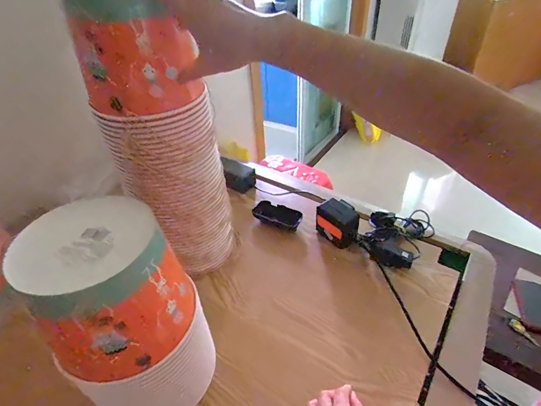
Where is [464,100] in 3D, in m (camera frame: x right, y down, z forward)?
(0.176, -0.092, 0.295)

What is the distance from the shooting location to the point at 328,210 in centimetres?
66.1

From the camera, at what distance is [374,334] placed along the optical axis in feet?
1.667

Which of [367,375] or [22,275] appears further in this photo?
[367,375]

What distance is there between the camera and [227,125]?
5.348 ft

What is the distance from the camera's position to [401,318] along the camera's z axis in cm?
52.4

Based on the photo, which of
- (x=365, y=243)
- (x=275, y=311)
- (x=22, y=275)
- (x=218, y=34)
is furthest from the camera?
(x=365, y=243)

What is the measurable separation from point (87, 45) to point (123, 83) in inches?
2.00

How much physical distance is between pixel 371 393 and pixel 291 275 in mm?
239

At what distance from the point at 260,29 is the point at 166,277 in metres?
0.285

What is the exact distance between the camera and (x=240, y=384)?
46.1cm

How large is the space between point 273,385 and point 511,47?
1.567 ft

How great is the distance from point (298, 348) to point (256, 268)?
187 mm

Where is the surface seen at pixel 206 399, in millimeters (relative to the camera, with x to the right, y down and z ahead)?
(-89, 276, 449)

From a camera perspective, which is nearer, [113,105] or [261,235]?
[113,105]

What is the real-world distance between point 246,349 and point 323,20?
2378 millimetres

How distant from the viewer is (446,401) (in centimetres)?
58.0

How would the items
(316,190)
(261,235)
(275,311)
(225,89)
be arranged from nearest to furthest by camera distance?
(275,311)
(261,235)
(316,190)
(225,89)

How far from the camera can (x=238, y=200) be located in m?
0.786

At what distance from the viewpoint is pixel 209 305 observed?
56.4 cm

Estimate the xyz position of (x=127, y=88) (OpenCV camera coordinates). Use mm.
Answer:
(-174, -139, 409)

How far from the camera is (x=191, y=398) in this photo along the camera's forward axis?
1.462ft

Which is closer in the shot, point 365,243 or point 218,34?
point 218,34
